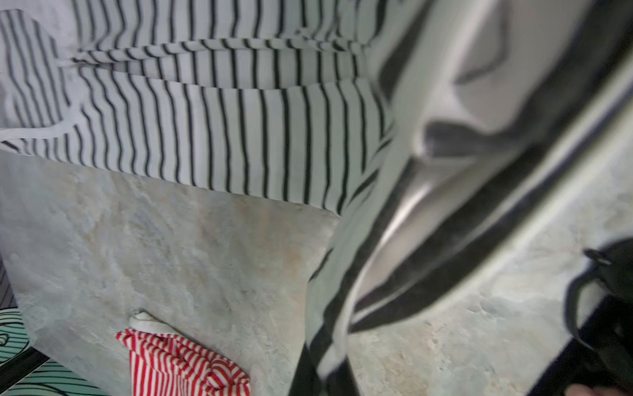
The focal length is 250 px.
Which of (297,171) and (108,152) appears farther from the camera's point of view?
(108,152)

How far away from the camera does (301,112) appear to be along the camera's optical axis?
0.19 meters

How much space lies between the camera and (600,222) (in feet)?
0.48

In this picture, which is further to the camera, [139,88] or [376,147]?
[139,88]

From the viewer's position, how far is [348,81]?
6.66 inches

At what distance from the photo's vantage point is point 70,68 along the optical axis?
24.5cm

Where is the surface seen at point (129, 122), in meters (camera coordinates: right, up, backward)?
(-0.180, 0.068, -0.242)

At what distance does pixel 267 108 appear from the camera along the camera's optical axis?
19.4 centimetres

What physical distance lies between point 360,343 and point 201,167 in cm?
21.4

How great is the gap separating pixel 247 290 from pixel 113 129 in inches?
7.96

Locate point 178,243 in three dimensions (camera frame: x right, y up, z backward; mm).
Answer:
(-150, -47, -270)

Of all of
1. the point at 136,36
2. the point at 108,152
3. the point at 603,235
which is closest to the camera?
the point at 603,235

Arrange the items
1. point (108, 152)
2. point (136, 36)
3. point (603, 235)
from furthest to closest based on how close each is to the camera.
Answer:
1. point (108, 152)
2. point (136, 36)
3. point (603, 235)

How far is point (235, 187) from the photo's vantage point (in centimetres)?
22.5

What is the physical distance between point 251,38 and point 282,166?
0.09 metres

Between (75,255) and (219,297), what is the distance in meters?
0.24

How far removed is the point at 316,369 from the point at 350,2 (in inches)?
7.16

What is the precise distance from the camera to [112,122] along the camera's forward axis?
0.815ft

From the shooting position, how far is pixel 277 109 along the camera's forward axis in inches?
7.53

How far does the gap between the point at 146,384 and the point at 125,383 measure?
12.1 centimetres

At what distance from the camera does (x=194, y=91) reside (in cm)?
20.9

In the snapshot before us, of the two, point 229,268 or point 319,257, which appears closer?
point 319,257

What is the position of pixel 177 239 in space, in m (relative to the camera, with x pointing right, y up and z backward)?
(-0.150, -0.042, -0.269)
